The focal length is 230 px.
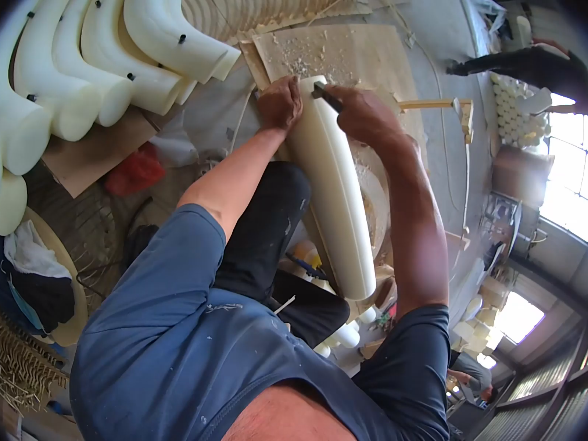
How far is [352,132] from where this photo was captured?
28.9 cm

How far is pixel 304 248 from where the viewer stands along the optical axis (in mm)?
1096

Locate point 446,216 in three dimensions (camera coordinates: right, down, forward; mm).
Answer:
(1483, -52, 1857)

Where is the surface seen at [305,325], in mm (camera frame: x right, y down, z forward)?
(34, 289, 582)

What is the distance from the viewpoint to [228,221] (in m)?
0.33

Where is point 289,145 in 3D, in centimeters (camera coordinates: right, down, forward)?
(-1.0, -17.1, 49.7)

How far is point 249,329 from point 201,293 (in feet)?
0.25

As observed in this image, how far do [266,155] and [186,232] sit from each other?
0.740 ft

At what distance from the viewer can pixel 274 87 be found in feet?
1.28

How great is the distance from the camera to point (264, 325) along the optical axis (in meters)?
0.29

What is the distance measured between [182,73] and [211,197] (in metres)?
0.48

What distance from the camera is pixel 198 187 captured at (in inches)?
11.66

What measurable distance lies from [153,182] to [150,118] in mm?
249

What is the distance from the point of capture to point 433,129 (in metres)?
1.38

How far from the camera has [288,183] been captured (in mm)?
439

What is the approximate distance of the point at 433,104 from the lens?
547 mm
